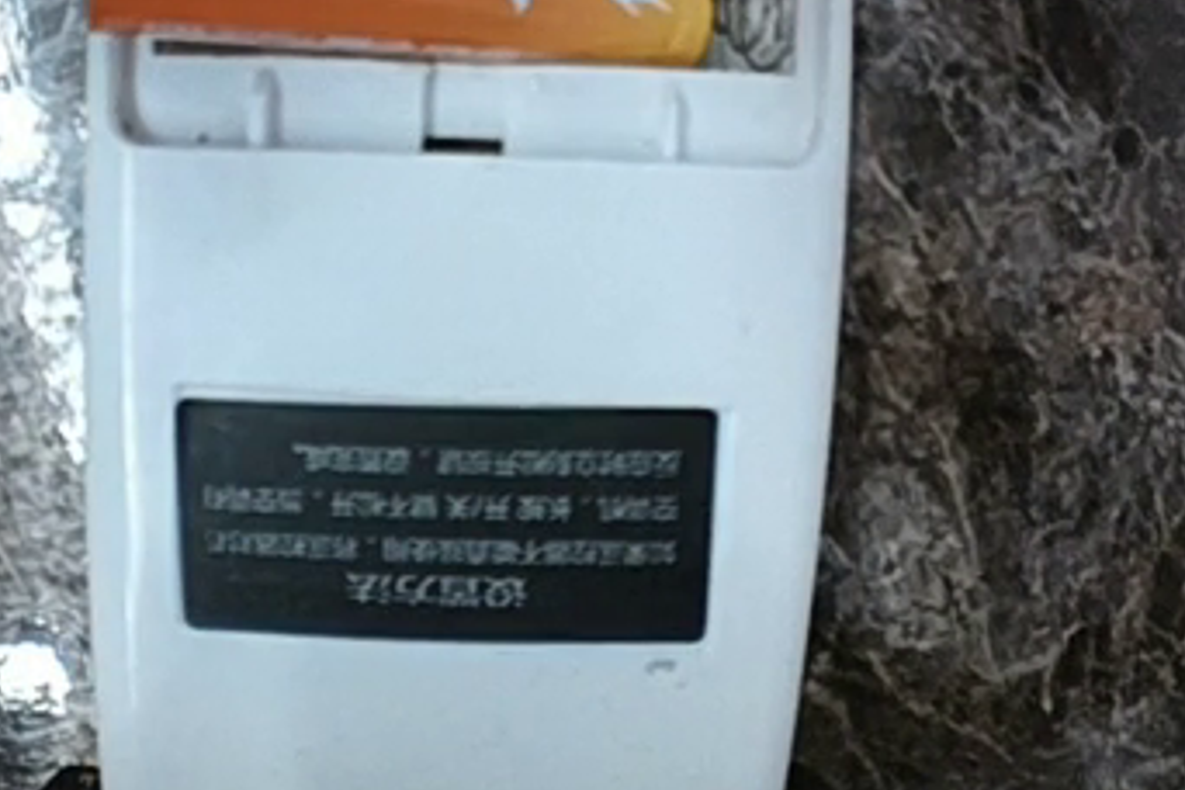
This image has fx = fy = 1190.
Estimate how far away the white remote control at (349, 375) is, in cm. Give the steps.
Physical size ~ 5.2 cm
Opposite edges: (88, 375), (833, 375)
Size in the image = 833 - 88 = 745 px
Distance from the camera = focal length * physical size / size in the image = 1190 * 5.2 / 745 = 8.3 cm
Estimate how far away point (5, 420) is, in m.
0.10
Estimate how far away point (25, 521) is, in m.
0.10
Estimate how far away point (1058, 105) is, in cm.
9.2
